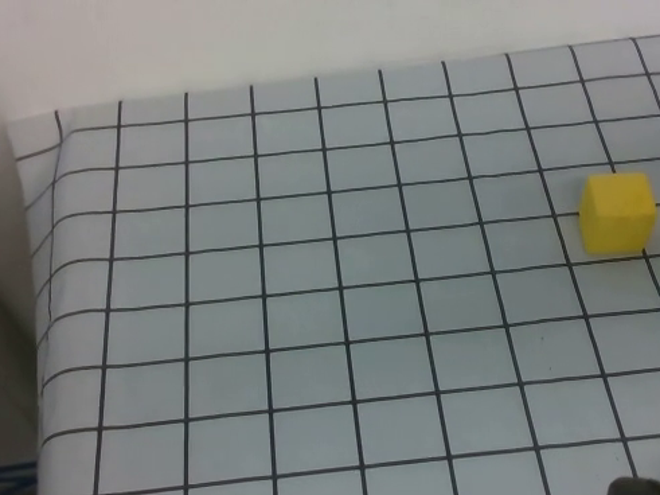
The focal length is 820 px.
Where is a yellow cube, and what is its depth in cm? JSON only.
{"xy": [619, 211], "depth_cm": 54.3}
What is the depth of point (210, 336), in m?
0.541
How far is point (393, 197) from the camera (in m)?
0.606
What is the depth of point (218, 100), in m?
0.675
